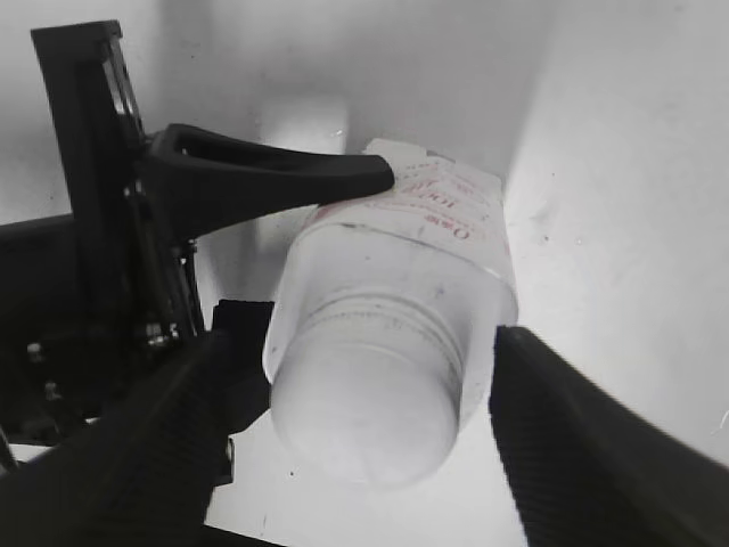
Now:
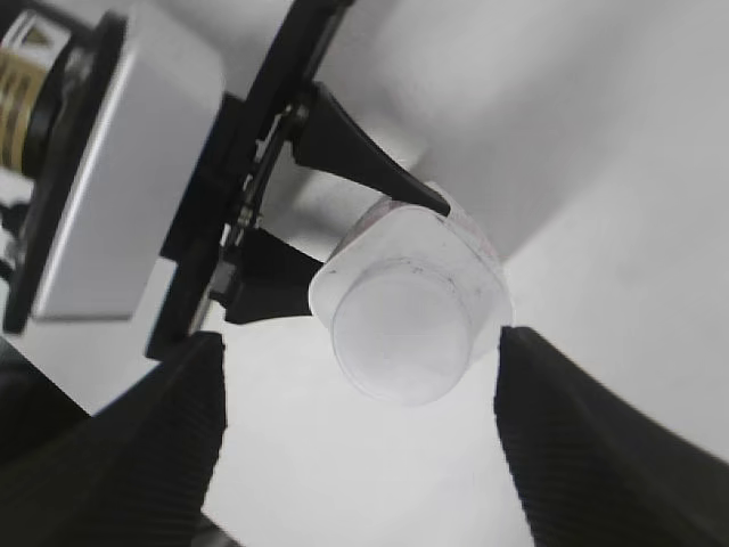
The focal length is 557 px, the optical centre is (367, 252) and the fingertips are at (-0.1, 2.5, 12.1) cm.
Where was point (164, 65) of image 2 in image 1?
out of view
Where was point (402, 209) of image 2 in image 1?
[301, 237]
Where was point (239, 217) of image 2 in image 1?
[148, 339]
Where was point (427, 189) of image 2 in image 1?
[358, 164]
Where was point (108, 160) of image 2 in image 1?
out of view
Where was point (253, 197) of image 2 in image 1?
[153, 310]
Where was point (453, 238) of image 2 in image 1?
[377, 239]
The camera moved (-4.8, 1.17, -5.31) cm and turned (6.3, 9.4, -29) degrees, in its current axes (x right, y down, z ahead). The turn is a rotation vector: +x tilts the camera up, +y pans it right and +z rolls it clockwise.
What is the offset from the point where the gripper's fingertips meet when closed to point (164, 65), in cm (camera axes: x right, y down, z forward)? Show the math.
In image 1: out of view, so can't triangulate
Depth by eye ≈ 11.4 cm
Right of the camera = (x − centre x) × depth ÷ focal length = (164 − 367) × 11.4 ÷ 557 = -4.2 cm
Down from the camera = (y − centre y) × depth ÷ focal length = (65 − 252) × 11.4 ÷ 557 = -3.8 cm
Offset = (right, down, depth) − fingertips = (-4.2, -3.8, 11.4) − (-0.1, 2.5, 12.1) = (-4.1, -6.3, -0.7) cm
Would closing now pinch that exact spot? no
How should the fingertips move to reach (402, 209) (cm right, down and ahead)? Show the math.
In image 1: (301, 237)
Lens distortion: small
With the camera's turn undone = (301, 237) rotated by (-6.3, -9.4, 29) degrees = (210, 242)
Parallax in x = 210 − 402 = -192 px
Pixels from centre = 210 − 367 = -157 px
Depth = (focal length × move right − pixels from centre × move ahead) ÷ parallax = (557 × (-4.8) − (-157) × (-5.31)) ÷ (-192) = (-2673.6 − 833.67) ÷ (-192) = -3507.27 ÷ (-192) = 18.3 cm
Right of the camera = (x − centre x) × depth ÷ focal length = (402 − 367) × 18.3 ÷ 557 = 1.1 cm
Down from the camera = (y − centre y) × depth ÷ focal length = (209 − 252) × 18.3 ÷ 557 = -1.4 cm
Offset = (right, down, depth) − fingertips = (1.1, -1.4, 18.3) − (-0.1, 2.5, 12.1) = (1.2, -3.9, 6.2) cm
Would closing now pinch that exact spot? no
